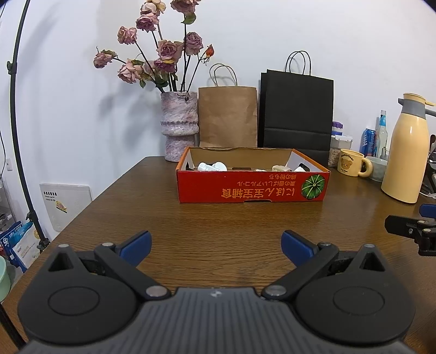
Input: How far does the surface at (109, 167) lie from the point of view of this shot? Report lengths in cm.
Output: 82.4
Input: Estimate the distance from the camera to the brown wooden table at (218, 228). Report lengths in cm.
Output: 32.9
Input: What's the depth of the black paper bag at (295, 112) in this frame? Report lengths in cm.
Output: 61.3
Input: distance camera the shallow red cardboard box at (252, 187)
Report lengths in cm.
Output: 40.0
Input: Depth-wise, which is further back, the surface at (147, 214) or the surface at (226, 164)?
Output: surface at (226, 164)
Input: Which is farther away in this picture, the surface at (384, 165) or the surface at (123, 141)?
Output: surface at (123, 141)
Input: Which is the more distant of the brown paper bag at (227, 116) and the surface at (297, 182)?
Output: brown paper bag at (227, 116)
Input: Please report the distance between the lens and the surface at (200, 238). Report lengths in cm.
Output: 30.4
